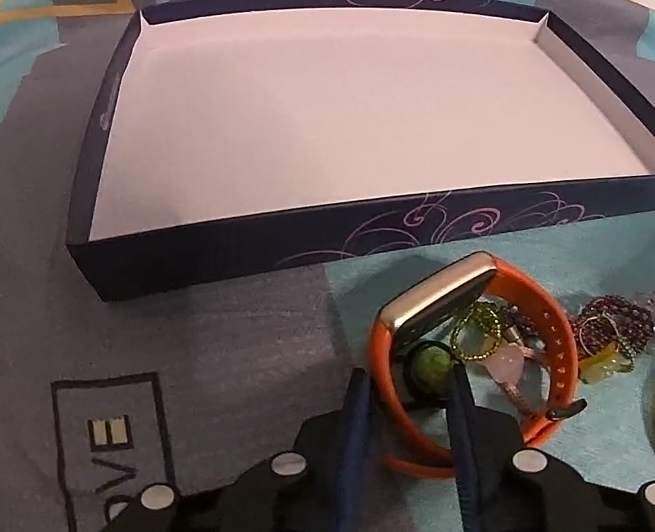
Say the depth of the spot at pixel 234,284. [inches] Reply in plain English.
The spot at pixel 234,284 has a depth from the camera of 5.9in.
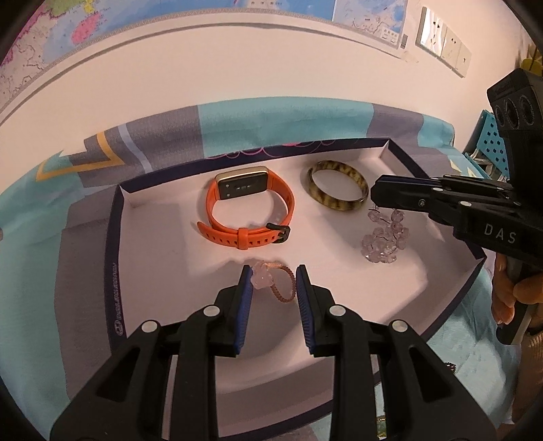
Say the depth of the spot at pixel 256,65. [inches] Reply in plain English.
The spot at pixel 256,65 has a depth from the camera of 7.4in.
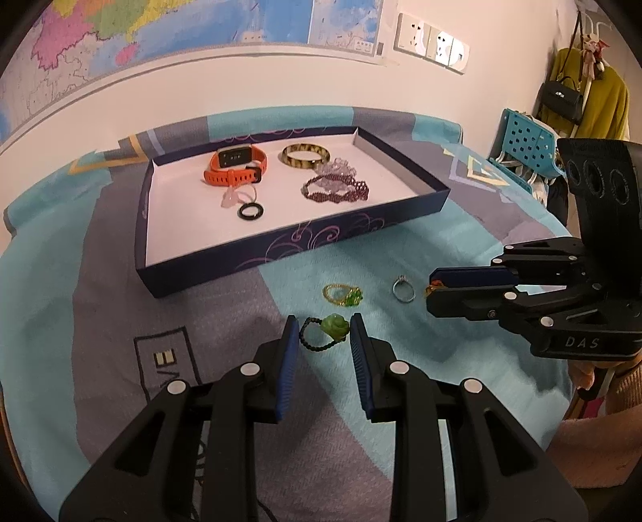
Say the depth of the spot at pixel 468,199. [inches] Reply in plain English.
The spot at pixel 468,199 has a depth from the camera of 11.6in.
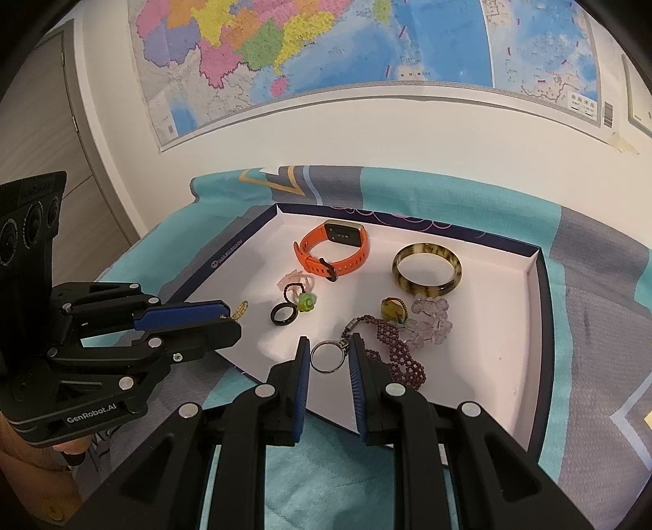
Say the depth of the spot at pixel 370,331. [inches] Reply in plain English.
The spot at pixel 370,331 has a depth from the camera of 7.0in.
